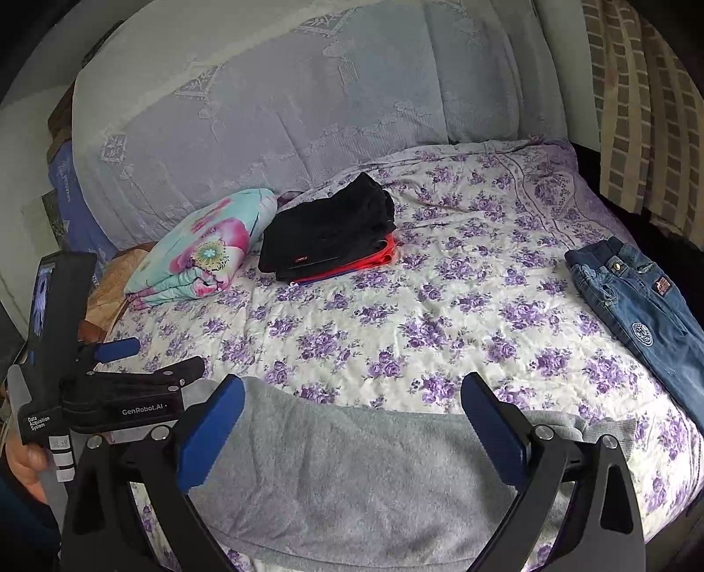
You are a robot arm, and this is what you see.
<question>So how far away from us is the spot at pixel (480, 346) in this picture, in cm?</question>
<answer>33.4 centimeters</answer>
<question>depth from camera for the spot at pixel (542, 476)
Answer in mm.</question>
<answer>46 millimeters</answer>
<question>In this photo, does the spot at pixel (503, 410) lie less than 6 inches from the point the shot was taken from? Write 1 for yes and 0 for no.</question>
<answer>1</answer>
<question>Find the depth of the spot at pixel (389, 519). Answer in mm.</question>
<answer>186 millimeters</answer>
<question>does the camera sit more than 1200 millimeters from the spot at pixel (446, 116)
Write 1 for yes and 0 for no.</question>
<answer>0</answer>
